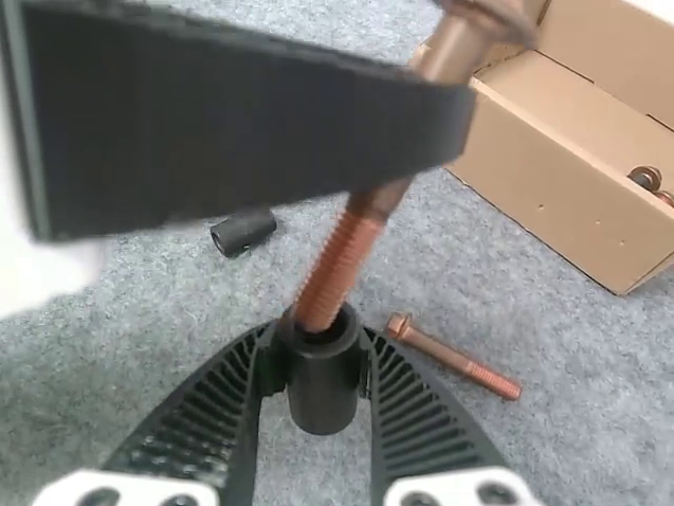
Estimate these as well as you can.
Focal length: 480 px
Point column 661, row 393 — depth? Answer in cm. Leave out the unit.
=> 26.0
Point column 413, row 215 — depth? Answer in cm. Leave out the unit.
=> 30.7
Point column 514, row 319 — depth? Answer in cm. Leave out the unit.
=> 27.4
